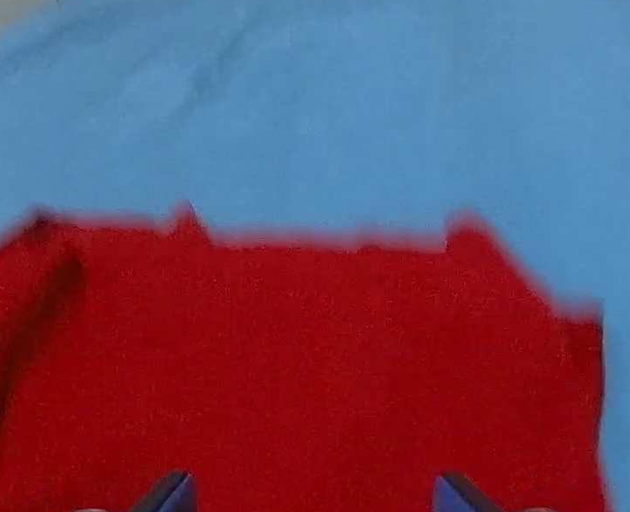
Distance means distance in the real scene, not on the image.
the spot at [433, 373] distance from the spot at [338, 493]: 4.4 centimeters.
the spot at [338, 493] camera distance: 14.5 centimeters.
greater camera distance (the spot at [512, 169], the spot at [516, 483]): The spot at [512, 169].
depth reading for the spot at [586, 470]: 14.4 centimeters.
